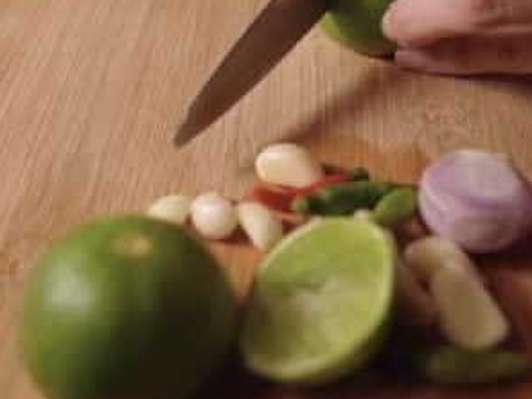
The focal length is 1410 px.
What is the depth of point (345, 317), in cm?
31.8
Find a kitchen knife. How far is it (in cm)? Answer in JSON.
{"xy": [288, 9], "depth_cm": 40.9}
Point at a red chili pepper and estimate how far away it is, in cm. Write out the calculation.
Location: (290, 193)
Opposite edges: (256, 200), (351, 178)
Size in pixels = √((351 − 256)² + (200 − 178)²) = 98 px
Actual size ≈ 2.6 cm
Depth = focal length × actual size / size in pixels = 1410 × 2.6 / 98 = 37.4 cm
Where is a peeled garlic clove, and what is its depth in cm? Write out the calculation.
Location: (466, 310)
Opposite edges: (439, 268), (491, 347)
Size in pixels = √((491 − 439)² + (347 − 268)²) = 95 px
Actual size ≈ 2.2 cm
Depth = focal length × actual size / size in pixels = 1410 × 2.2 / 95 = 32.7 cm
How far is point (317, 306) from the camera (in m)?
0.32
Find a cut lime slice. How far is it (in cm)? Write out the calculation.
Location: (319, 302)
Opposite edges: (268, 378), (374, 225)
Size in pixels = √((374 − 268)² + (378 − 225)²) = 186 px
Actual size ≈ 4.3 cm
Depth = focal length × actual size / size in pixels = 1410 × 4.3 / 186 = 32.6 cm
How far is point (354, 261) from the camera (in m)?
0.33
